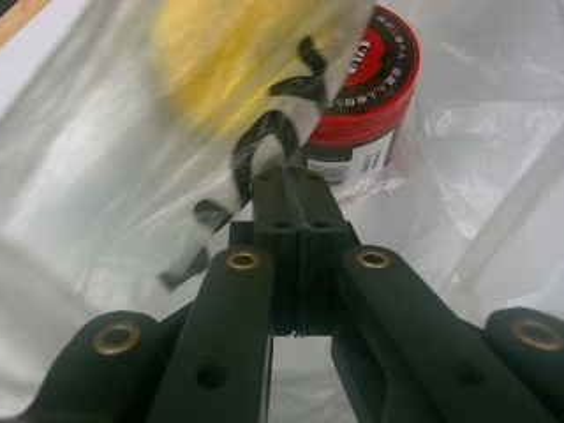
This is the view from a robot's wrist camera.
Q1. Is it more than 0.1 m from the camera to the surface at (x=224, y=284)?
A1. Nope

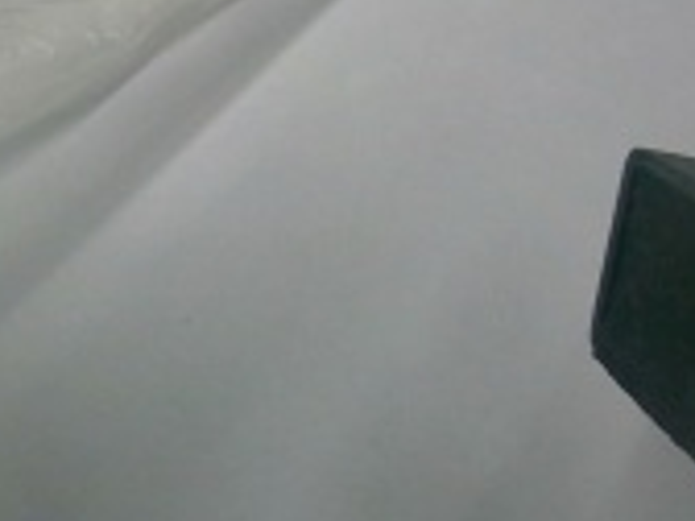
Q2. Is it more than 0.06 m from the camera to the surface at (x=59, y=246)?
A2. Yep

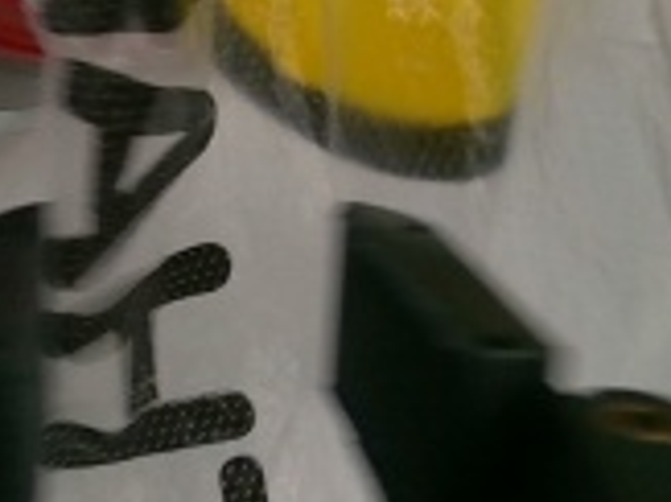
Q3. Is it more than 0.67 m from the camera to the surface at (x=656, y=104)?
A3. Nope

